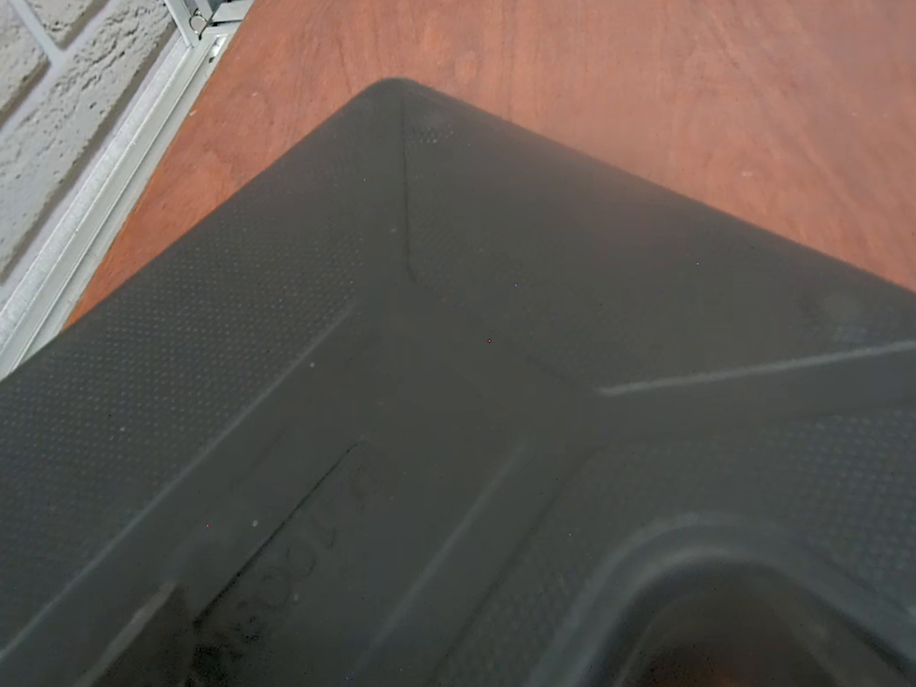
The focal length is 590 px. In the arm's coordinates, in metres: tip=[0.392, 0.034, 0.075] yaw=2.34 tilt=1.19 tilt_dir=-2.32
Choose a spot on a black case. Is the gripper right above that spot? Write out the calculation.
Black case: at (431, 453)
Spot straight below the gripper: (471, 602)
Gap right in the picture ≈ -0.007 m
Gap up in the picture ≈ 0.023 m
Picture right, in the arm's axes = (cos(yaw), sin(yaw)) = (cos(2.34), sin(2.34)) = (-0.696, 0.718)
Picture up, in the arm's axes = (-sin(yaw), cos(yaw)) = (-0.718, -0.696)
Move = gap right * picture right + gap up * picture up = -0.007 * (-0.696, 0.718) + 0.023 * (-0.718, -0.696) = (-0.012, -0.021) m
Goal = tip + move = (0.392, 0.034) + (-0.012, -0.021) = (0.380, 0.013) m
Length of the move = sqrt((-0.012)^2 + (-0.021)^2) = 0.024 m
Lined up (within 0.02 m)? 0.024 >= 0.02, so no
